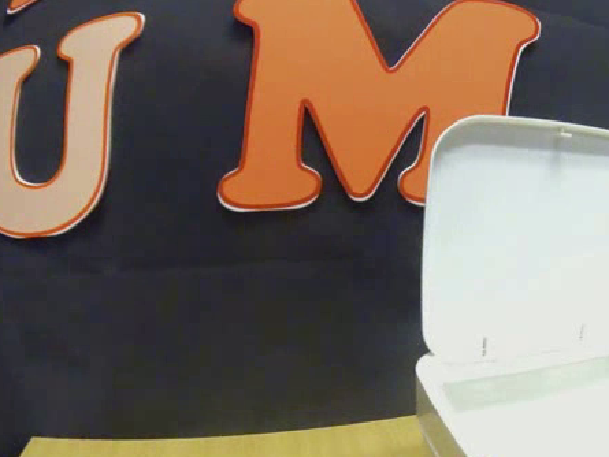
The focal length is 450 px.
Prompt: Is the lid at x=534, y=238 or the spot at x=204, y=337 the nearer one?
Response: lid at x=534, y=238

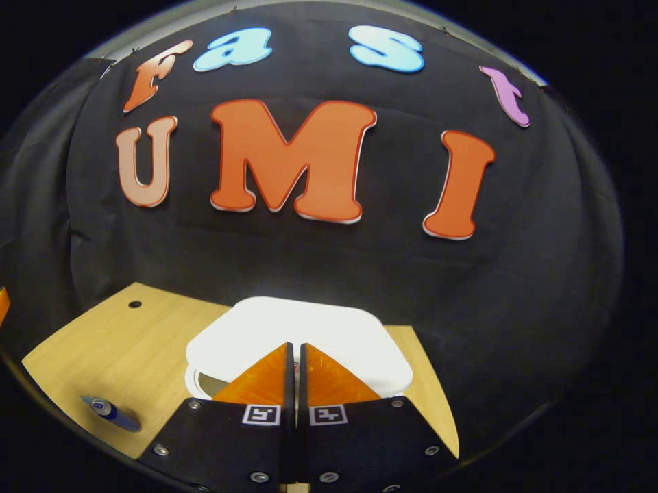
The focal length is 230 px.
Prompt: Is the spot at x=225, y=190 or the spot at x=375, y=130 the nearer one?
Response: spot at x=375, y=130

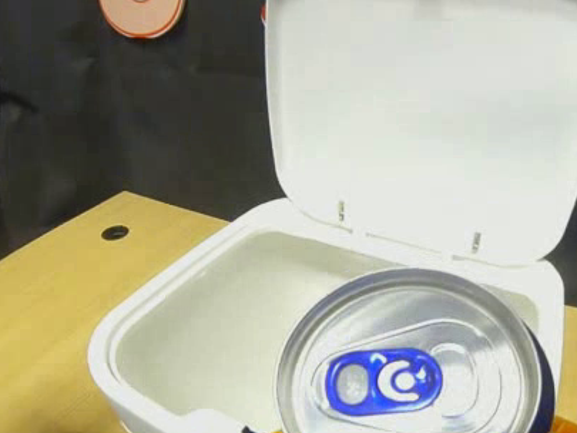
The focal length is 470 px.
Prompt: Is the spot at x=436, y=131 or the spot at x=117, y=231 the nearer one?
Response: spot at x=436, y=131

